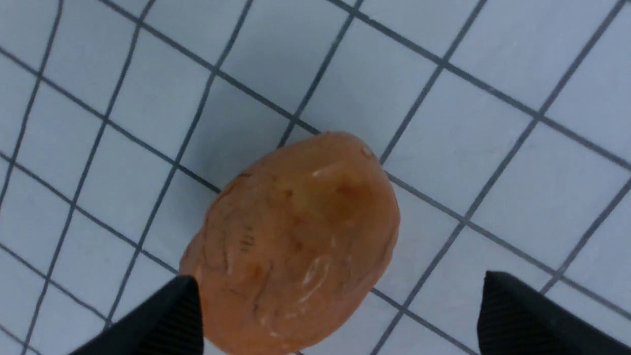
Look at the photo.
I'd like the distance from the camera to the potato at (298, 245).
approximately 5.6 in
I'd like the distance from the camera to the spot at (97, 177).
approximately 9.3 in
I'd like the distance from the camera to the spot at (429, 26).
approximately 7.0 in
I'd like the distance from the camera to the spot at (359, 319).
approximately 8.3 in
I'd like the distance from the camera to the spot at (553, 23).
approximately 6.6 in
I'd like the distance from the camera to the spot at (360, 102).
approximately 7.5 in
